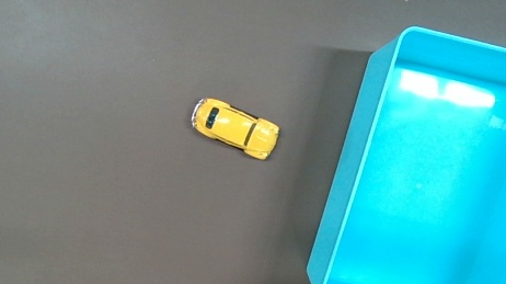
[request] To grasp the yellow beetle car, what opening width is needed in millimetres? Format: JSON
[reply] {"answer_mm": 44}
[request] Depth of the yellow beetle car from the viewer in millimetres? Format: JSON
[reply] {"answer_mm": 515}
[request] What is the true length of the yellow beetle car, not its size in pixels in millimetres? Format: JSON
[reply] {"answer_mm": 110}
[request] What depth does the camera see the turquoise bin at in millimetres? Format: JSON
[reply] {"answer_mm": 438}
